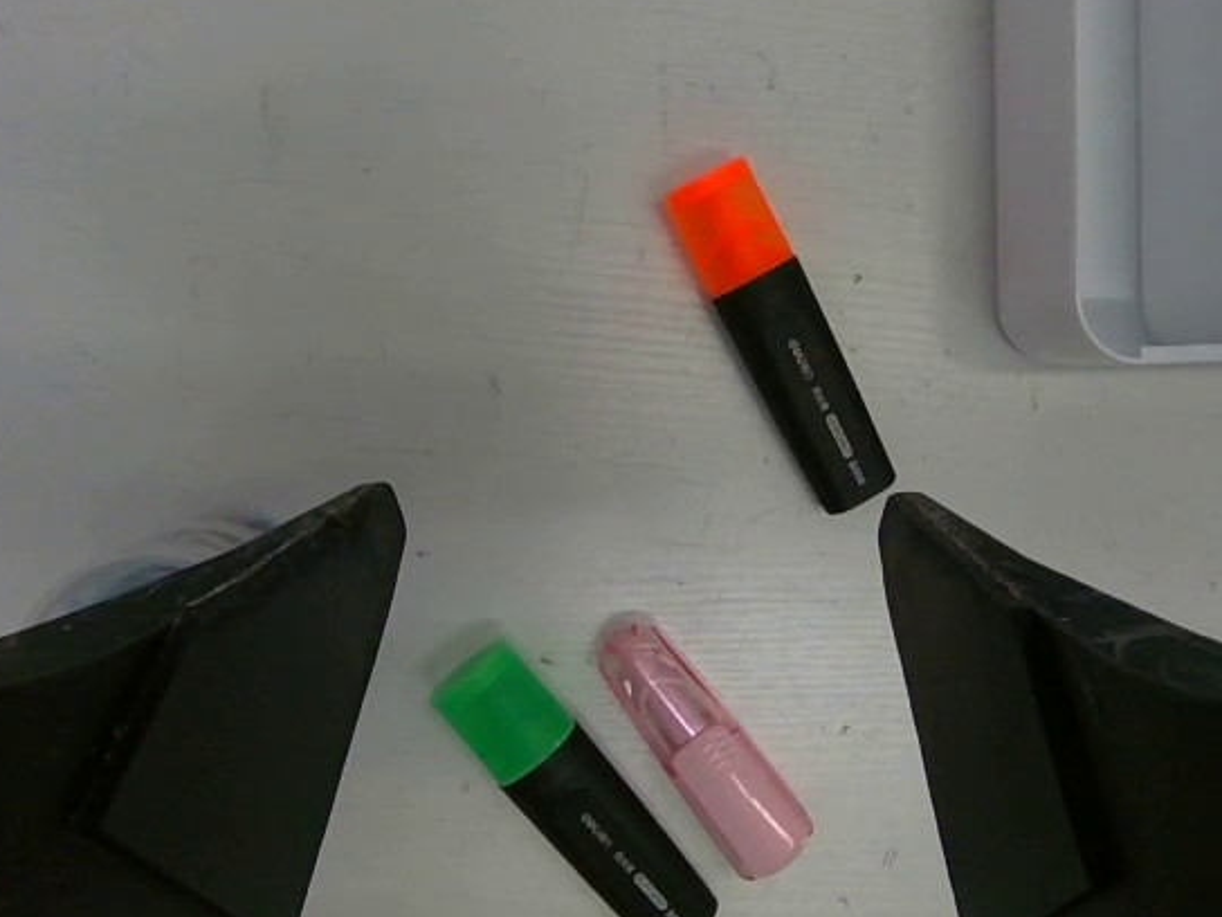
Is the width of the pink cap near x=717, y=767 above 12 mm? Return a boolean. True
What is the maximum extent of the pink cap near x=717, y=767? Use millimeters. Somewhere around 86 mm.
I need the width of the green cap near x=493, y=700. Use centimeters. 3 cm or so.
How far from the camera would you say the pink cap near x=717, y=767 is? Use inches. Its depth is about 10 in.
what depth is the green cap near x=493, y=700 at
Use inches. 9 in from the camera.
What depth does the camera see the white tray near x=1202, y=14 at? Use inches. 10 in or so.
